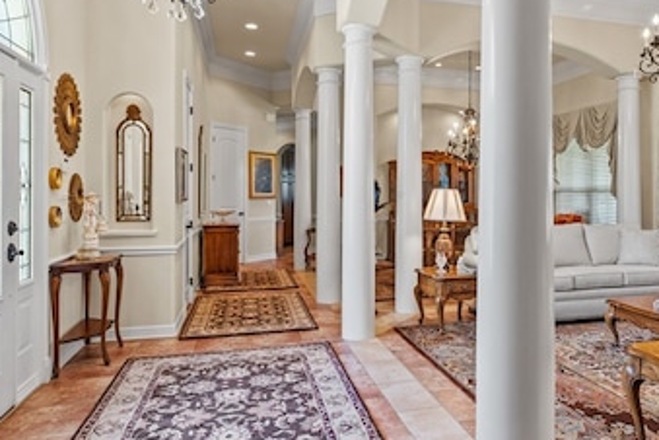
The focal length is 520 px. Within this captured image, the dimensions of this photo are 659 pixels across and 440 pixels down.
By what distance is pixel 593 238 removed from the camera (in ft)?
18.1

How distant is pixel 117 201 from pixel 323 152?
2584 mm

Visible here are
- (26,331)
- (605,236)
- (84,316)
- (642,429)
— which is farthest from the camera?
(605,236)

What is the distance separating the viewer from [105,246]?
485 cm

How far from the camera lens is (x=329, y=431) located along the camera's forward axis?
291 centimetres

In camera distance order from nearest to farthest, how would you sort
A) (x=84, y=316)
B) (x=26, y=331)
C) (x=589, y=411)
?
(x=589, y=411), (x=26, y=331), (x=84, y=316)

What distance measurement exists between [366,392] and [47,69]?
3.12 meters

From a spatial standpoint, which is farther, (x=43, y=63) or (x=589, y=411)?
(x=43, y=63)

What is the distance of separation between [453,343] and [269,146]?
658 centimetres

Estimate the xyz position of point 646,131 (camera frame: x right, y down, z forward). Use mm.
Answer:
(4367, -1220, 6622)

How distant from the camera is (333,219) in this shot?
6499 mm

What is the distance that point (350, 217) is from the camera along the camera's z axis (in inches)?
185

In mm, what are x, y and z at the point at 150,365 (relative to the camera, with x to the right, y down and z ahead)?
(-1306, 1078, 4159)

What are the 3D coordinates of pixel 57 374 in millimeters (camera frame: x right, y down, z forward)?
(-1892, 1086, 4011)

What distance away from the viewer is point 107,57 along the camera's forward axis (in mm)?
4689

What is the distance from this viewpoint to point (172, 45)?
4759 mm

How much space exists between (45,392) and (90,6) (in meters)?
3.08

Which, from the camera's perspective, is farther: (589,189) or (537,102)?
(589,189)

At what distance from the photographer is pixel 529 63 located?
180 centimetres

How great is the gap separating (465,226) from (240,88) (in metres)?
4.63

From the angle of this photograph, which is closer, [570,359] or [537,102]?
[537,102]

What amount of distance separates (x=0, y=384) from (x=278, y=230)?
8124 mm

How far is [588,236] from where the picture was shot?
5524mm
